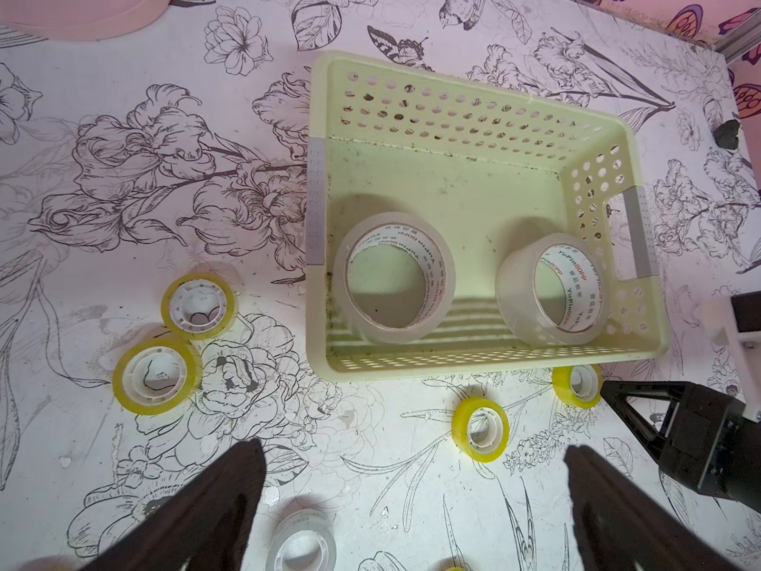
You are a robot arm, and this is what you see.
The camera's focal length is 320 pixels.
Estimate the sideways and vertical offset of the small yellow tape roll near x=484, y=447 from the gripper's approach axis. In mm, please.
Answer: The gripper should go 63 mm to the right and 161 mm down.
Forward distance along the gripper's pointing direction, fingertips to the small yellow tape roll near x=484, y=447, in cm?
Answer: Around 12.6 cm forward.
